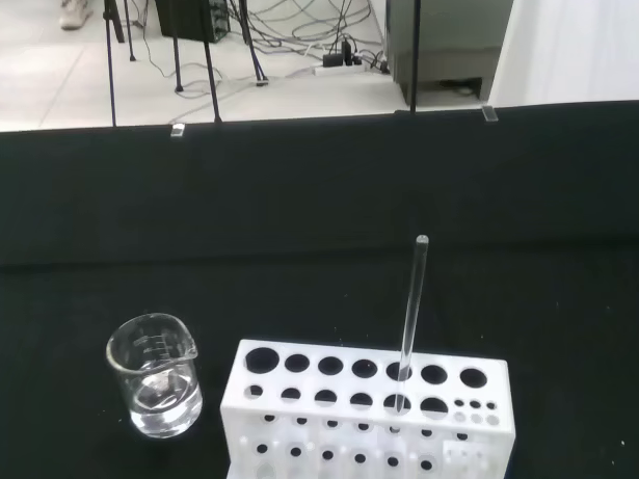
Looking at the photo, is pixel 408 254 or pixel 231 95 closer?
pixel 408 254

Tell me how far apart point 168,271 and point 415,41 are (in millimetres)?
1538

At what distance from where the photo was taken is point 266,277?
745mm

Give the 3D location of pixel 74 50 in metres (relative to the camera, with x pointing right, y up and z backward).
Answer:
(-1.176, 0.910, -3.083)

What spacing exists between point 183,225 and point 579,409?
20.05 inches

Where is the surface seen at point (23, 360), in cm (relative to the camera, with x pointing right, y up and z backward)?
(-30.4, -12.4, -65.9)

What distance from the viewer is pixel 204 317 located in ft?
2.29

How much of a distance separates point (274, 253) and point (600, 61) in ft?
2.82

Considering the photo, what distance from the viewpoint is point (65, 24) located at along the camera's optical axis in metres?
3.28

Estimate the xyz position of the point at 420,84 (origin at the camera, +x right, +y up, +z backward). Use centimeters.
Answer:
(42.4, 65.2, -268.0)

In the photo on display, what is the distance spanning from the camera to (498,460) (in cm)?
49.8

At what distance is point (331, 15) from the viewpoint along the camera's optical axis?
330.5 cm

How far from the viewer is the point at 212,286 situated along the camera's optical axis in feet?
2.42

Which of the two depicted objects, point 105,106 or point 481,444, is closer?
point 481,444

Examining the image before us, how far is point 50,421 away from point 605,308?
0.58 meters

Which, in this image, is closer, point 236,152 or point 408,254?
point 408,254

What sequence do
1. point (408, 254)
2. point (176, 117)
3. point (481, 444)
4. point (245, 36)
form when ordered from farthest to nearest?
point (245, 36)
point (176, 117)
point (408, 254)
point (481, 444)

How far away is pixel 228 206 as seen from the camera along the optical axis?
856mm

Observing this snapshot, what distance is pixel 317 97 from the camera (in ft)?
8.77

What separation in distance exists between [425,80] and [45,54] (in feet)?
6.03

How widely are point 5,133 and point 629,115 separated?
38.81 inches

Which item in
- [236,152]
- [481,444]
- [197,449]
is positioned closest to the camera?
[481,444]

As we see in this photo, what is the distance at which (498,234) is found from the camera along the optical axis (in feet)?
2.61
